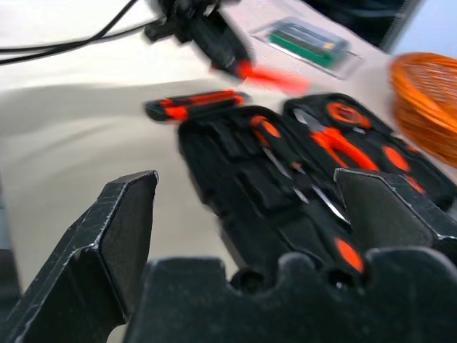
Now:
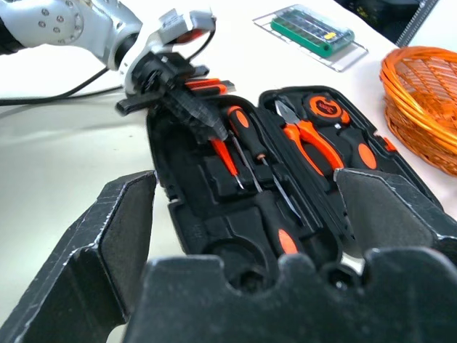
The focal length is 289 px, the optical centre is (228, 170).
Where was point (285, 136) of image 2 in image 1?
[317, 144]
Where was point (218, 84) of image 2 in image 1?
[234, 96]
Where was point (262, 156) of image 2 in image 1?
[298, 165]
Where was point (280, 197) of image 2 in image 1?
[325, 205]
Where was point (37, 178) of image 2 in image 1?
[67, 205]
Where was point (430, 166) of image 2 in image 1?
[446, 165]
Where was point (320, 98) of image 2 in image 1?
[337, 105]
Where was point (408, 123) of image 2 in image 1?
[425, 124]
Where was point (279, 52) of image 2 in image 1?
[283, 63]
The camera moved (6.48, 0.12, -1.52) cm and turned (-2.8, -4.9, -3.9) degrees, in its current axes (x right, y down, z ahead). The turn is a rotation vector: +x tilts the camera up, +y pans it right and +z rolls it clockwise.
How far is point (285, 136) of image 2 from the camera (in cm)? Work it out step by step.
In image 1: (317, 144)
Lens distortion: small
Without the rotation = (317, 144) rotated by (2.8, 4.9, 3.9) degrees = (348, 136)
Shift in x = 348 − 285 = 63 px
Pixels from centre = 348 − 228 = 120 px
Depth = (focal length × move right − pixels from centre × move ahead) / shift = (289 × 6.48 − 120 × (-1.52)) / 63 = (1872.72 − (-182.4)) / 63 = 2055.12 / 63 = 32.6 cm
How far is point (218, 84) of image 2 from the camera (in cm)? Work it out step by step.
In image 1: (234, 96)
Lens distortion: small
Without the rotation = (234, 96) rotated by (2.8, 4.9, 3.9) degrees = (265, 82)
Shift in x = 265 − 218 = 47 px
Pixels from centre = 265 − 228 = 37 px
Depth = (focal length × move right − pixels from centre × move ahead) / shift = (289 × 6.48 − 37 × (-1.52)) / 47 = (1872.72 − (-56.24)) / 47 = 1928.96 / 47 = 41.0 cm
